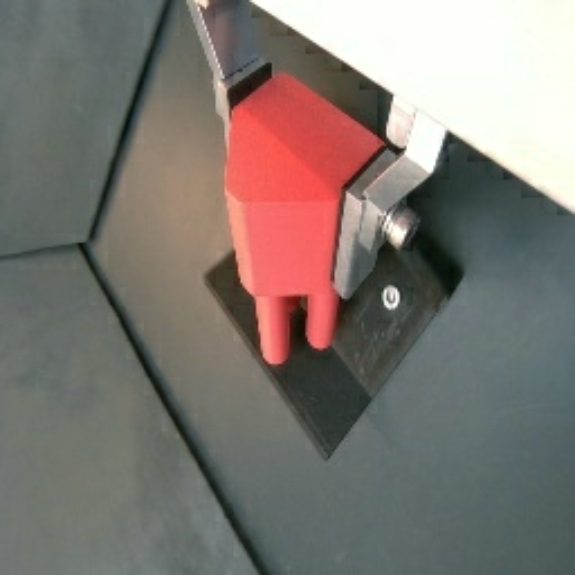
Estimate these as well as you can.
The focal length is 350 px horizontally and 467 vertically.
> Distance of pixel (466,174) from camera < 400 mm? True or false?
True
> Distance of pixel (562,297) from camera < 100 mm? True or false?
False
> Distance of pixel (32,324) from camera < 150 mm? True or false?
False
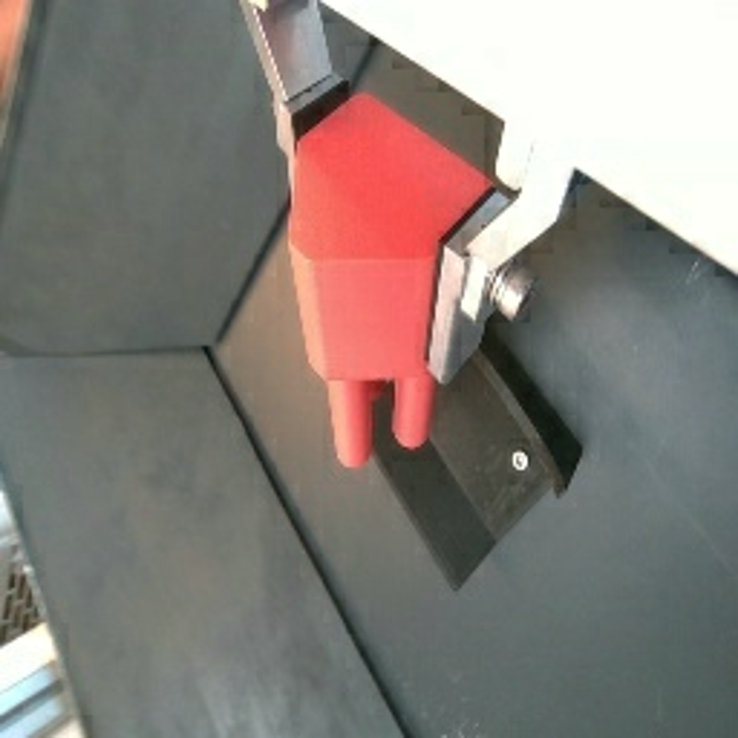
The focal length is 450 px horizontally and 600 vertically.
> Distance of pixel (505,237) from camera < 50 mm? True or false?
False
> Distance of pixel (142,638) from camera < 200 mm? True or false?
False
> Distance of pixel (61,667) from camera < 800 mm? True or false?
True
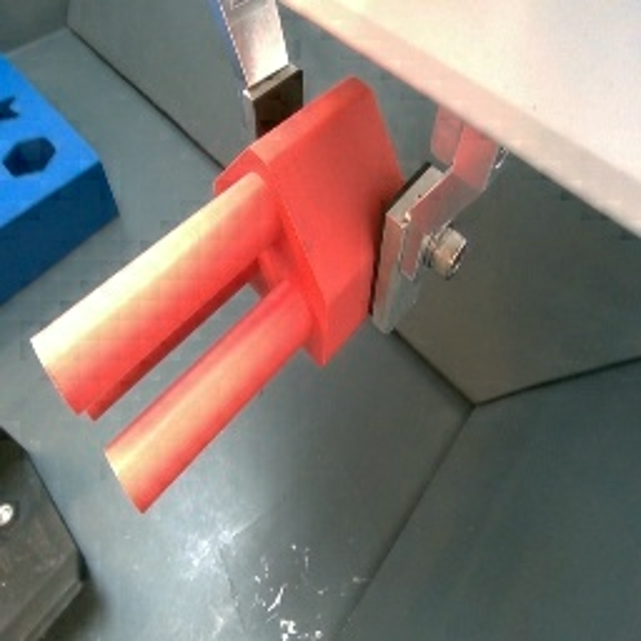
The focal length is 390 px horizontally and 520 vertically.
> Distance of pixel (234,339) from camera < 70 mm? True or false?
False
> Distance of pixel (289,617) from camera < 200 mm? True or false?
False
> Distance of pixel (349,269) from camera < 220 mm? True or false?
True
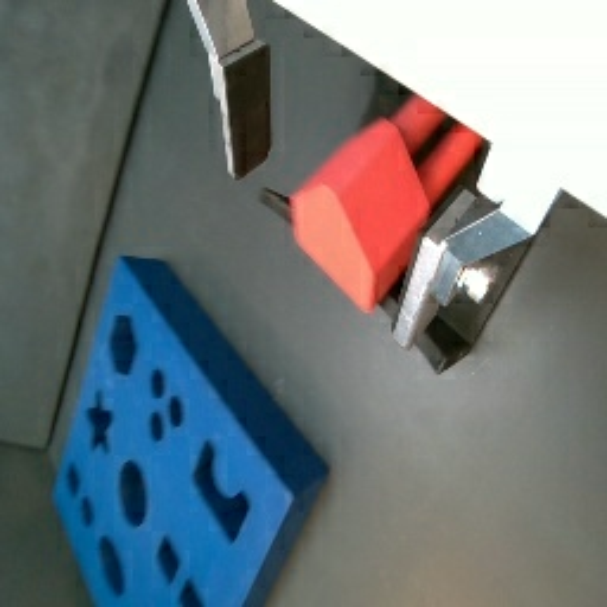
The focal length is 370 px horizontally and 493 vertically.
> Distance of pixel (456,378) from camera < 97 mm? True or false?
False
> Distance of pixel (245,292) from camera < 600 mm? True or false?
True
> Distance of pixel (285,160) from camera < 430 mm? True or false?
True
